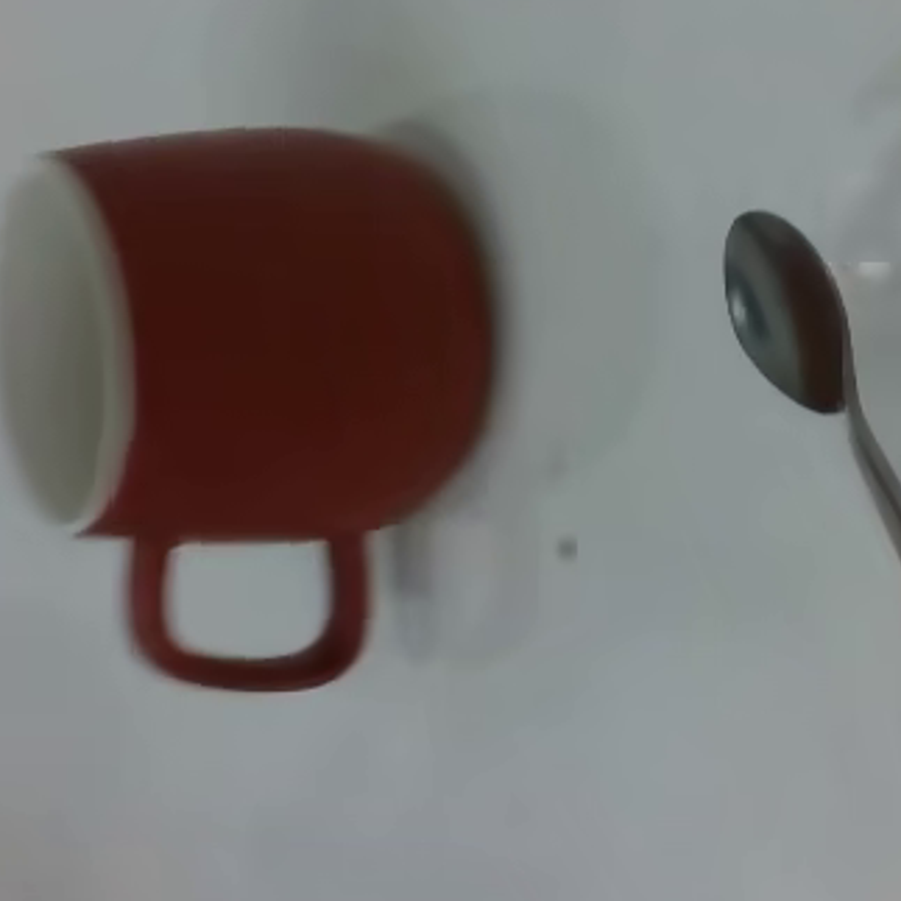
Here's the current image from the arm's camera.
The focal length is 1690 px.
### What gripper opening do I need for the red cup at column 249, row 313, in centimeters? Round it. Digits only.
10

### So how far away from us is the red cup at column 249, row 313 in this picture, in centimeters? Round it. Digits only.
32

